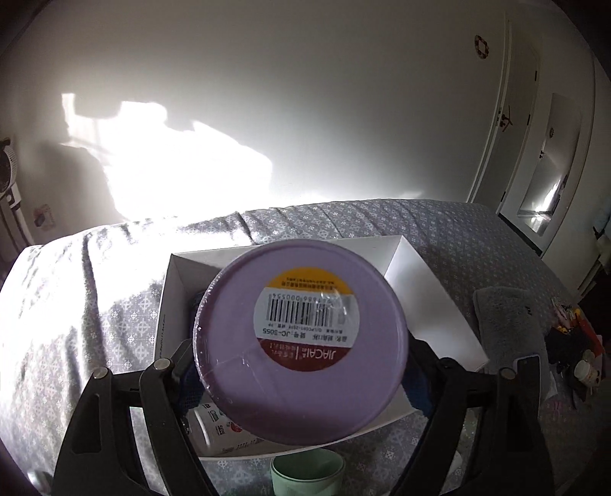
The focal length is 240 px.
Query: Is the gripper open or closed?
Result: It is partly open, with its jaws around a round object.
Query: How far off is point <395, 117> from whoever took this picture, in cm?
Result: About 96.7 centimeters
Query: Next, the distance between the point located at <302, 343> and the white box located at <428, 282>. In cm, please.
Result: About 25.1 centimeters
Query: Along the viewing direction, how far away is point <261, 126>, in cm?
Result: About 81.8 centimeters
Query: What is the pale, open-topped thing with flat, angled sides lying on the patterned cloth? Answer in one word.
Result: Box
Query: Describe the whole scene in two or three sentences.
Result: A black gripper holds a round purple item, with a barcode sticker facing the camera, above an open white box on a patterned grey cloth. A green cup sits in front of the box, and a phone and a grey cloth lie to the right. Behind is a pale wall with a bright patch of sunlight and a door on the right.
